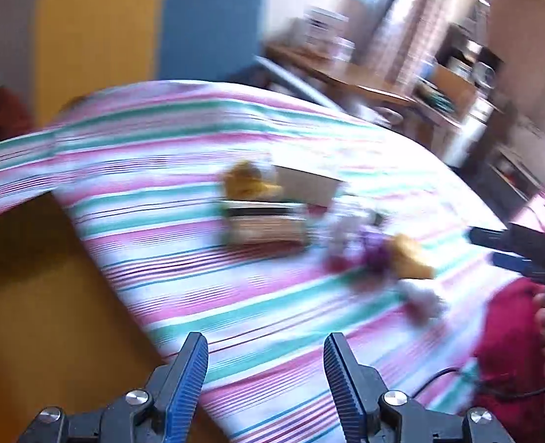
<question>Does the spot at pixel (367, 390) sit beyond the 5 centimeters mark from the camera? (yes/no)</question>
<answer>yes</answer>
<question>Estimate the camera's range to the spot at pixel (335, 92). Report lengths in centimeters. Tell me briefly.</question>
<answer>100.3 centimeters or so.</answer>
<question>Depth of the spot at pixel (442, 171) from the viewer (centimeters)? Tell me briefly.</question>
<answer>Maybe 71.9 centimeters.</answer>
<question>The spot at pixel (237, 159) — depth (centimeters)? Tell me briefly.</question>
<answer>45.2 centimeters, roughly.</answer>
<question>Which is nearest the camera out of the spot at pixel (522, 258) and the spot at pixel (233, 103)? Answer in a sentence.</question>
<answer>The spot at pixel (522, 258) is closest.</answer>
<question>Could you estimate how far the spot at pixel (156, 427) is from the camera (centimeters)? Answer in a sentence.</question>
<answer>It's 6.1 centimeters away.</answer>
